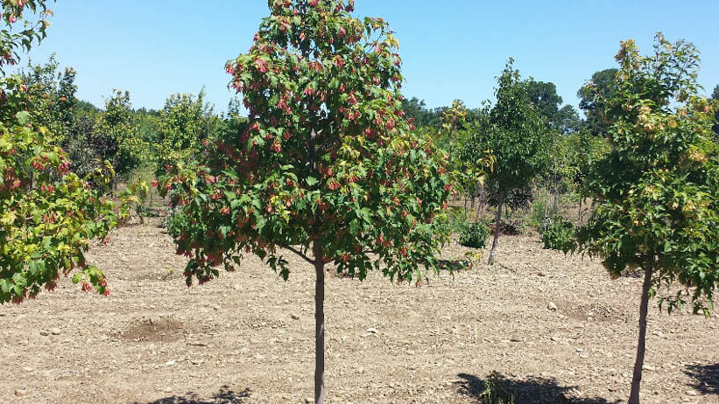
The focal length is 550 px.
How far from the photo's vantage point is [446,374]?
9030 mm

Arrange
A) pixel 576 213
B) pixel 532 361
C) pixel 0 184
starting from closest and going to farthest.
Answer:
pixel 0 184 → pixel 532 361 → pixel 576 213

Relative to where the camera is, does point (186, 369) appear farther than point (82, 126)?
No

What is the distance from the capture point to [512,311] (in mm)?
12503

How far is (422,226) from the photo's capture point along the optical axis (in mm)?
5351

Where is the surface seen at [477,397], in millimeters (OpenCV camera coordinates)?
(1745, 2890, 8229)

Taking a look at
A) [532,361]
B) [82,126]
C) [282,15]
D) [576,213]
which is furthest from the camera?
[576,213]

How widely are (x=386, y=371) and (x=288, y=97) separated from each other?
5.47 meters

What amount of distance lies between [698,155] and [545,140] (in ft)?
38.6

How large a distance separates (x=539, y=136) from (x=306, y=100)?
12978mm

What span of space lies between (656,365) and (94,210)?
9339mm

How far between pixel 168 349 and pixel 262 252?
504 centimetres

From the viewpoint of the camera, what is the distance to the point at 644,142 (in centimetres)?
690

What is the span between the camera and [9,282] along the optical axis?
414 cm

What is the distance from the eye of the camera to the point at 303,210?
17.6ft

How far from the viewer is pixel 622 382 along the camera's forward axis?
897 cm

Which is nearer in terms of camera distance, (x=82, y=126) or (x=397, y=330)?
(x=397, y=330)

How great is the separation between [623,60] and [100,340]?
31.1ft

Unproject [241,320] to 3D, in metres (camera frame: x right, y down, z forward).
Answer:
(-2.39, 2.39, 11.20)

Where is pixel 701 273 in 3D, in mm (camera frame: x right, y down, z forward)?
(3733, 777, 6078)

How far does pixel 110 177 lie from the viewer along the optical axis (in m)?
5.35

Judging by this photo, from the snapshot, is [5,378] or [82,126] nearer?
[5,378]

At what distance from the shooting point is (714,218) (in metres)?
6.25
